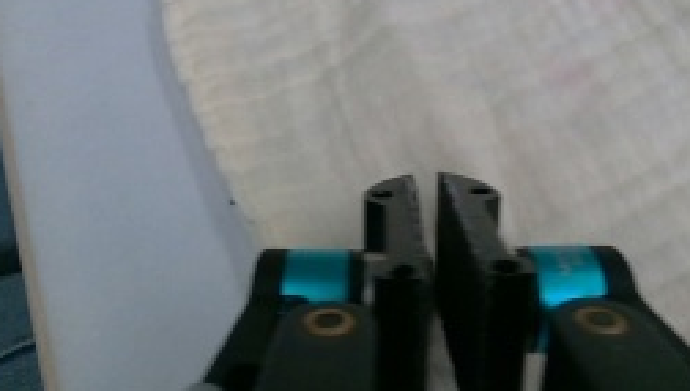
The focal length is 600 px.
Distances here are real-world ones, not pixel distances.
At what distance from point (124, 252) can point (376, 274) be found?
0.214 ft

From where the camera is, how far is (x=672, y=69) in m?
0.124

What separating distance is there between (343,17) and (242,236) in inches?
2.27

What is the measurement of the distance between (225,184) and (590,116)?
77 millimetres

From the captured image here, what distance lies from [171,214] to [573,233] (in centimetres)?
8.0

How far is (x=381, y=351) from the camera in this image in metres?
0.078

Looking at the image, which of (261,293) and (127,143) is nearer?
(261,293)

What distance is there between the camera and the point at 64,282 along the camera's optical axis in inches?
4.71

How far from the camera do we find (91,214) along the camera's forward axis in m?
0.125

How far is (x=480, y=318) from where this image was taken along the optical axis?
0.255 ft

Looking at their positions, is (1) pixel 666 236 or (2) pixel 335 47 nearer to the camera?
(1) pixel 666 236

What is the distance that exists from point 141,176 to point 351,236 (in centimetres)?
5.4

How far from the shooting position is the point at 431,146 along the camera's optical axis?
0.119 m

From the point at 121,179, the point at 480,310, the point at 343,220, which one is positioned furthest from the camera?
the point at 121,179

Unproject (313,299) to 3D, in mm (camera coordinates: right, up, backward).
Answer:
(-4, -14, -82)

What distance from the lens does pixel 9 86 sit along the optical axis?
5.65 inches

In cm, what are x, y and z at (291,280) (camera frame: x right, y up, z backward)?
(-0.7, -1.2, -8.4)

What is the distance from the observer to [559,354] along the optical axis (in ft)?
0.220

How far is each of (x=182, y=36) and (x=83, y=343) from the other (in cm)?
7.3

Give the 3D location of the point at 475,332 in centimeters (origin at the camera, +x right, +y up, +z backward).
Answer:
(1.8, -1.9, -8.0)

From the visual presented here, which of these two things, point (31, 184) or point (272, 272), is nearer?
point (272, 272)

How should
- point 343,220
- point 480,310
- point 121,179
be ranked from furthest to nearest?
point 121,179
point 343,220
point 480,310

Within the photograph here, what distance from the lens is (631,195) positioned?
113 millimetres
